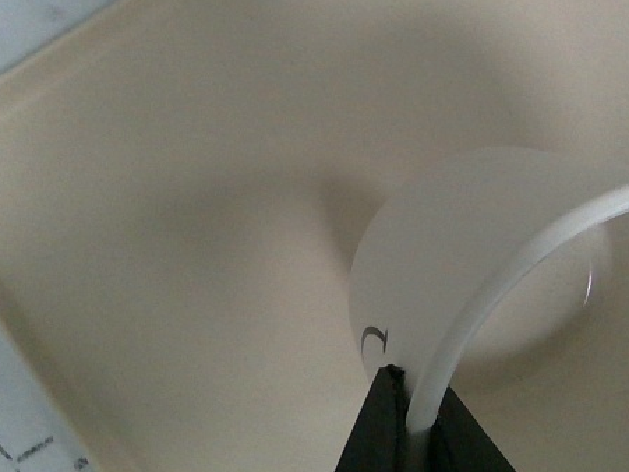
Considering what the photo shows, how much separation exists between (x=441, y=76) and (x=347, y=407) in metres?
0.134

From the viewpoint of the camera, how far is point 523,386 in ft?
0.600

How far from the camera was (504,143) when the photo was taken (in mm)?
214

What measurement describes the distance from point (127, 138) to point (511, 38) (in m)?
0.154

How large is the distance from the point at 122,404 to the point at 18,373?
41mm

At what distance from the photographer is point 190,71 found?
8.57 inches

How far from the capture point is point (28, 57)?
0.712 ft

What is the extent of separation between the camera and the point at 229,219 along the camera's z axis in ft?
0.711

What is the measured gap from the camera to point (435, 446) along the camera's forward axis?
0.078m

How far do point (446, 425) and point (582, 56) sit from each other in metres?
0.187

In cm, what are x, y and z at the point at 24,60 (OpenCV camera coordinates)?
(-10.9, -6.6, 21.7)

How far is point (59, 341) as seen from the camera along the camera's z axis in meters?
0.216

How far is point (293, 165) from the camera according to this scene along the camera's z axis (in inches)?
8.52

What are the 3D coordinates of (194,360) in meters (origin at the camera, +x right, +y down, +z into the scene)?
(-0.046, 0.048, 0.216)

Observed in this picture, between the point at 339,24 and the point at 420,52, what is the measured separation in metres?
0.033

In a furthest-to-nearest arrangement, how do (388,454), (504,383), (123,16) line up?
(123,16) > (504,383) > (388,454)

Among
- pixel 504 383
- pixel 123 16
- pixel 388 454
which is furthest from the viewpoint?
pixel 123 16

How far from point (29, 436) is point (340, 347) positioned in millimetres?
124

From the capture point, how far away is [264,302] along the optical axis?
0.709 feet

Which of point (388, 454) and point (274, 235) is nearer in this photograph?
point (388, 454)

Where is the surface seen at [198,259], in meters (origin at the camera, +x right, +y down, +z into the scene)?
(-0.044, 0.009, 0.217)

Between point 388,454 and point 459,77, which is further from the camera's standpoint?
point 459,77

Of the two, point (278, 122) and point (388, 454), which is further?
point (278, 122)
